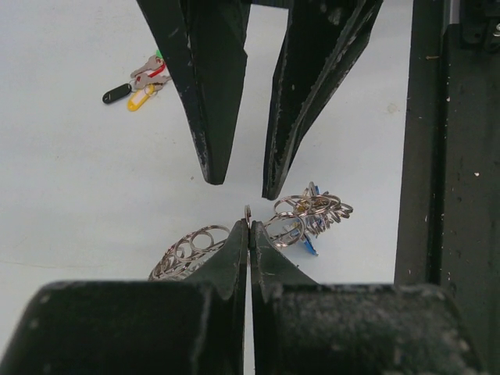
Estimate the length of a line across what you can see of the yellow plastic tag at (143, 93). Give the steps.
True size ~ 4.8 cm
Edges: (128, 108), (152, 85)
Apparent size = sqrt((152 - 128)**2 + (108 - 85)**2) = 33 px
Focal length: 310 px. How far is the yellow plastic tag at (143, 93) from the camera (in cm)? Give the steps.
Depth = focal length * true size / apparent size = 310 * 4.8 / 33 = 45.1 cm
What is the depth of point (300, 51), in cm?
8.5
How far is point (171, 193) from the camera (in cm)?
39.1
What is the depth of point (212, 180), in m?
0.132
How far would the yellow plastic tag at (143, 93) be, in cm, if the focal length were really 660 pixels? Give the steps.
Depth = focal length * true size / apparent size = 660 * 4.8 / 33 = 96.0 cm
